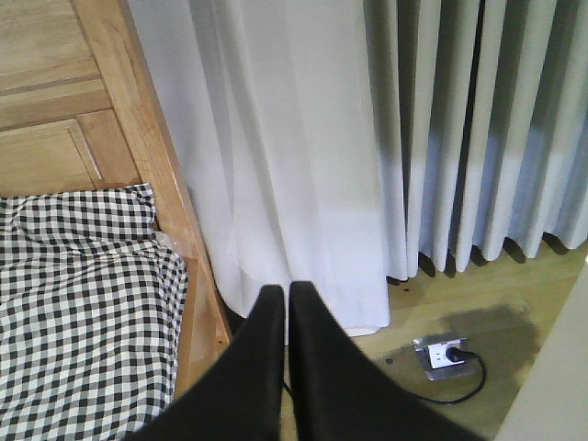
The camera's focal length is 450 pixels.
(1) Is pixel (293, 298) less than 20 cm out from the lens? Write 1 for yes and 0 for no.
Solution: 1
(2) Estimate how far from the lens pixel (42, 285) is.
Solution: About 70.9 cm.
(3) Which is at a greater distance from the camera, pixel (163, 242) or pixel (557, 115)?
Solution: Pixel (557, 115).
(4) How far is pixel (438, 20) from me, looking through this camera?
Solution: About 94.9 cm.
(5) Need the camera-distance difference: pixel (61, 69) minus pixel (71, 415).
Solution: About 16.8 cm.
